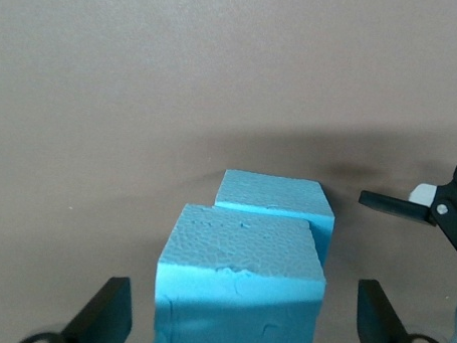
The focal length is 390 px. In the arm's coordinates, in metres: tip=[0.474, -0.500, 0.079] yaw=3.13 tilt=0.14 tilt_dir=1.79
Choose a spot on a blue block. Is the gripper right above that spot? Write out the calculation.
Blue block: at (245, 191)
Going straight down, the gripper lands at: (245, 288)
Offset right in the picture ~ 0.000 m
Offset up in the picture ~ 0.028 m
Picture right, in the arm's axes = (cos(yaw), sin(yaw)) = (cos(3.13), sin(3.13)) = (-1.000, 0.012)
Picture up, in the arm's axes = (-sin(yaw), cos(yaw)) = (-0.012, -1.000)
Move = offset right * picture right + offset up * picture up = 0.000 * (-1.000, 0.012) + 0.028 * (-0.012, -1.000) = (0.000, -0.028) m
Goal = tip + move = (0.474, -0.500) + (0.000, -0.028) = (0.474, -0.528) m
Length of the move = sqrt(0.000**2 + (-0.028)**2) = 0.028 m
Lined up (within 0.02 m)? 0.028 >= 0.02, so no
